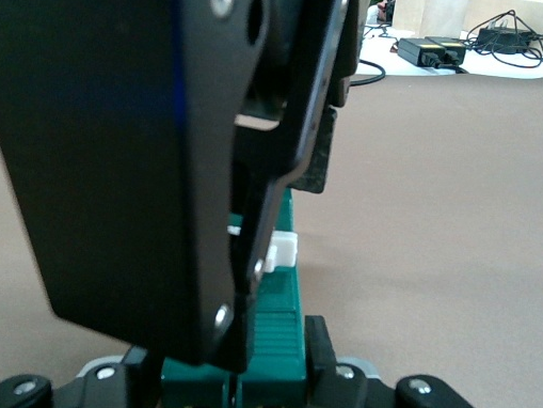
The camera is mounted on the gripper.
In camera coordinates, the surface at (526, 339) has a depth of 17 centimetres.
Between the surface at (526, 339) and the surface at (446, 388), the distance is 8 centimetres.
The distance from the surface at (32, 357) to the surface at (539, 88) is 61 centimetres.
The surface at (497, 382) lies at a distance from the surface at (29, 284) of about 20 centimetres.
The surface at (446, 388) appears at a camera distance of 11 centimetres.
